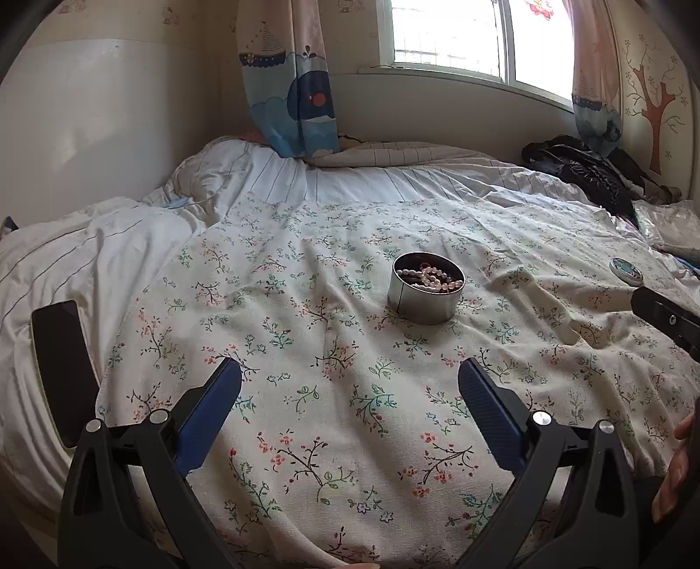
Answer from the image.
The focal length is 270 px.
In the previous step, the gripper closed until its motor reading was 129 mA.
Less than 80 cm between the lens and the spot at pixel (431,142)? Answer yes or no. no
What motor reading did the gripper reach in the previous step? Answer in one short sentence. The motor reading reached 129 mA.
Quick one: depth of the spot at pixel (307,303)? 37.4 cm
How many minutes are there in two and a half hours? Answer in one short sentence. There are 150 minutes in two and a half hours.
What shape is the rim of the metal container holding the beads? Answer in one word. Round
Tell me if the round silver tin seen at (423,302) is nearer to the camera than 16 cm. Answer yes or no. no
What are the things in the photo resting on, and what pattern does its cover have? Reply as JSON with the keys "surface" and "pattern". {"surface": "bed", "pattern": "floral"}
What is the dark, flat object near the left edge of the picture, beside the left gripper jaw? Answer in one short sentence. It looks like a smartphone with its screen off.
